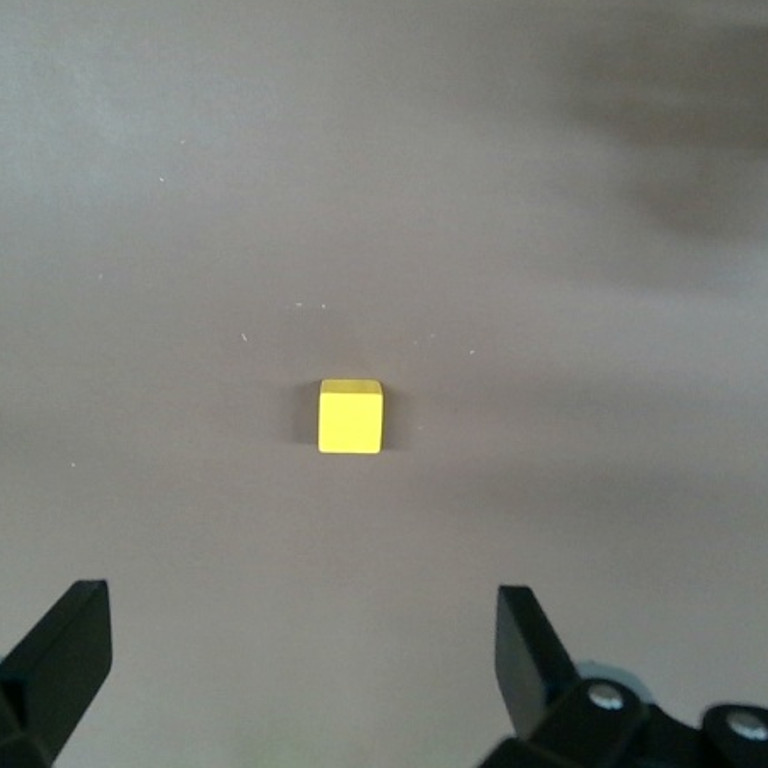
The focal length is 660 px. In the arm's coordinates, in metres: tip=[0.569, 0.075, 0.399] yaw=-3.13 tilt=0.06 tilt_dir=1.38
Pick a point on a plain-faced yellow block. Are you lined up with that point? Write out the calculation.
Plain-faced yellow block: pixel (351, 402)
Where the gripper would land: (341, 347)
Offset right in the image ≈ 0.009 m
Offset up in the image ≈ -0.035 m
Image right, in the arm's axes = (cos(yaw), sin(yaw)) = (cos(-3.13), sin(-3.13)) = (-1.000, -0.012)
Image up, in the arm's axes = (-sin(yaw), cos(yaw)) = (0.012, -1.000)
Move = offset right × image right + offset up × image up = 0.009 × (-1.000, -0.012) + (-0.035) × (0.012, -1.000) = (-0.009, 0.035) m
Target = tip + move = (0.569, 0.075) + (-0.009, 0.035) = (0.560, 0.110) m
Length of the move = √((-0.009)² + 0.035²) = 0.036 m
Lined up (within 0.02 m)? 0.036 ≥ 0.02, so no
